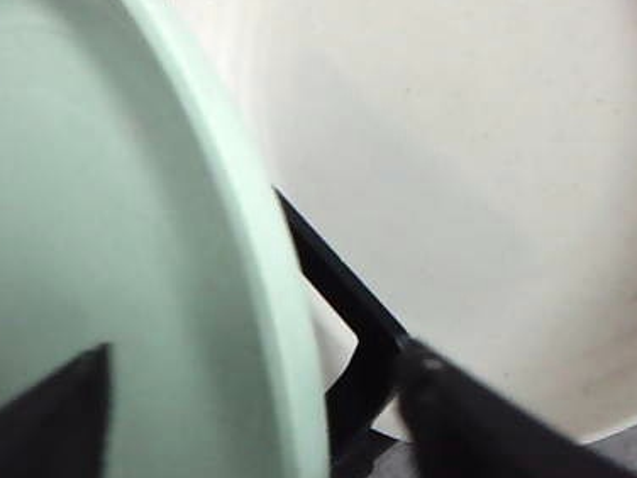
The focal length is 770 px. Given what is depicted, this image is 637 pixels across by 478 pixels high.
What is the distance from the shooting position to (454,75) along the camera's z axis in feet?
0.750

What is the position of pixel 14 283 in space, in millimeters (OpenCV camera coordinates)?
(-73, 11, 181)

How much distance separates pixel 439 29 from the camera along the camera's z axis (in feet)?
0.751

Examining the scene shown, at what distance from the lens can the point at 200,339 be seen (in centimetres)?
14.4

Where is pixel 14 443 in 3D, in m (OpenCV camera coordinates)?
(-0.037, 0.025, 0.093)

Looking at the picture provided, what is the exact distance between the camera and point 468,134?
0.751 ft

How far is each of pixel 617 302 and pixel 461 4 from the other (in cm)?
9.2

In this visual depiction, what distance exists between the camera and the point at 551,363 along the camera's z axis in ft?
0.709

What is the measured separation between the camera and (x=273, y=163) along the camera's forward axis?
27.2 centimetres

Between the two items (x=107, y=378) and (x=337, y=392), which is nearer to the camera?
(x=107, y=378)

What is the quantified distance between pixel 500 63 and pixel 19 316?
0.477 feet

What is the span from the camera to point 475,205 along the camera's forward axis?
0.231 meters

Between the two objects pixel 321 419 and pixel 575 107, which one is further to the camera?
pixel 575 107

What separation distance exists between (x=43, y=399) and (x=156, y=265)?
0.160ft

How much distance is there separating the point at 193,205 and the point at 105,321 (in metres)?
0.041

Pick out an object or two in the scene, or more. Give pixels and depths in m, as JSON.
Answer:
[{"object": "cream plate", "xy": [498, 77], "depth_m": 0.221}]

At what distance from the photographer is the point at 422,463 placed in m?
0.122

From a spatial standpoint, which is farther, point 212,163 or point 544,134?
point 544,134
